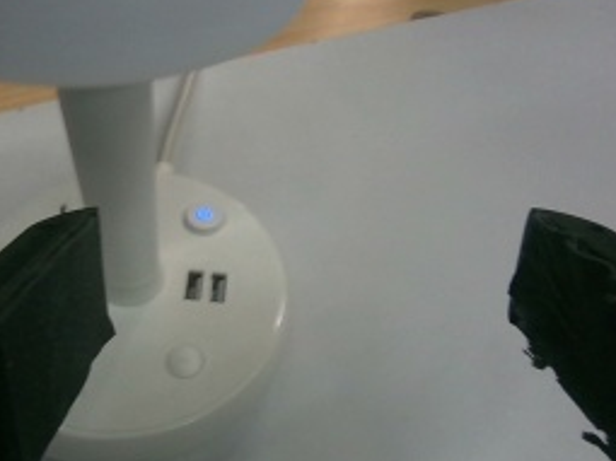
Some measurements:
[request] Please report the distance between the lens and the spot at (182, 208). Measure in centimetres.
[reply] It's 21.1 cm away.
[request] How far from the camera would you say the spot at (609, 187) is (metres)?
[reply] About 0.324 m.
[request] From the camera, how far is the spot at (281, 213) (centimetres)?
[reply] It's roughly 26.1 cm from the lens.
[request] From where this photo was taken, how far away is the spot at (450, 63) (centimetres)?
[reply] 38.2 cm.
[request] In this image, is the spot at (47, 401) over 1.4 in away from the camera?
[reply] yes
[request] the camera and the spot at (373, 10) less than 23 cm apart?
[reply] no
